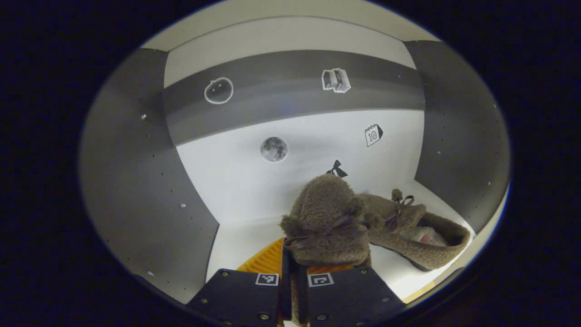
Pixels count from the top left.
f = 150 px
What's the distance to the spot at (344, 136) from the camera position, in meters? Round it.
It's about 0.22m away.

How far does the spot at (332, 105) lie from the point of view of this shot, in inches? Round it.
It's about 8in away.

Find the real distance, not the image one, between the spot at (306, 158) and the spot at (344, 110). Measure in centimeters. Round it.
Estimated: 11cm.

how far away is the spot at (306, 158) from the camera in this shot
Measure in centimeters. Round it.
Maybe 23cm.

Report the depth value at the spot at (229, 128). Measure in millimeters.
Depth: 187mm.

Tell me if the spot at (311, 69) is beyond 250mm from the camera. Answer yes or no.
No

